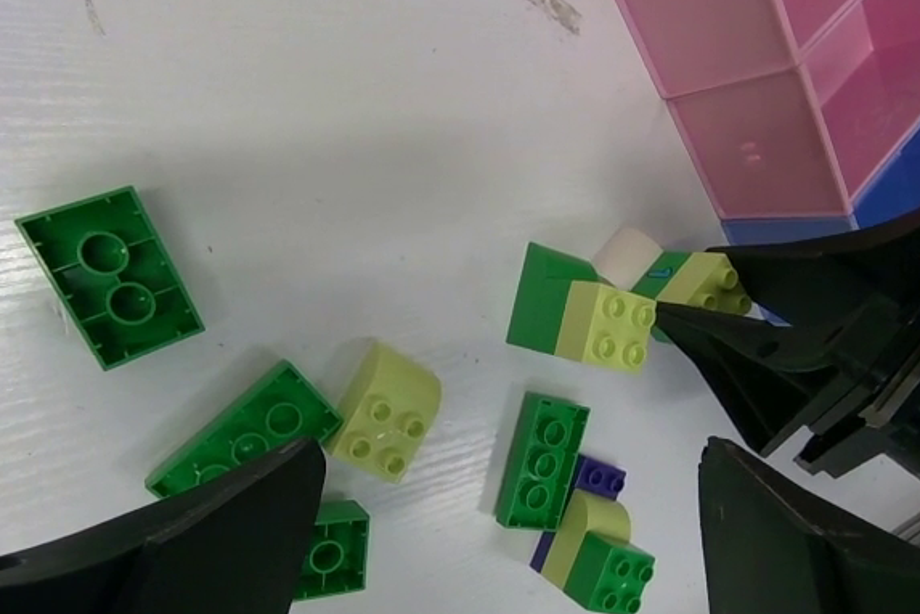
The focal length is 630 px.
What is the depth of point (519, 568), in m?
0.319
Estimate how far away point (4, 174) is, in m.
0.186
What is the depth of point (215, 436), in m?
0.219
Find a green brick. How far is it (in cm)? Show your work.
Position in the image: (101, 253)
Endpoints: (74, 203), (149, 353)
Apparent size = √((149 - 74)² + (353 - 203)²) = 168 px
Real size ≈ 4.7 cm
Distance = focal length · real size / apparent size = 630 · 4.7 / 168 = 17.6 cm
